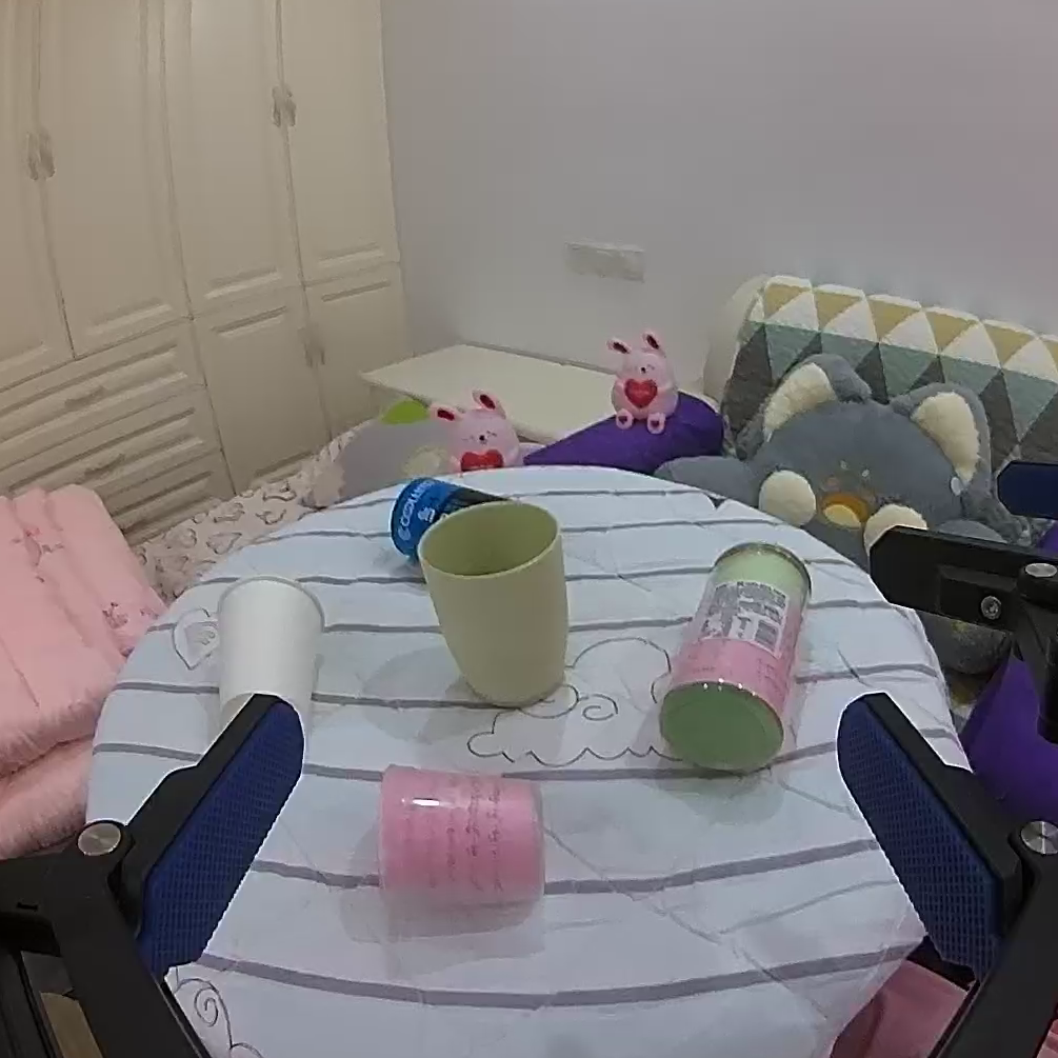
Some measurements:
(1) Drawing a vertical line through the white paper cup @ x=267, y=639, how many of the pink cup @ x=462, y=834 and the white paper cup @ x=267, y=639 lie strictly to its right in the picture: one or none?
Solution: one
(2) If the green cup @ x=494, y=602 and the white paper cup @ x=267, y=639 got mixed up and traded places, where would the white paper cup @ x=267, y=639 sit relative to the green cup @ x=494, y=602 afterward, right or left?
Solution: right
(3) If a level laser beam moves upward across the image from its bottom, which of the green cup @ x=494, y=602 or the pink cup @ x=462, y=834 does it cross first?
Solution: the pink cup
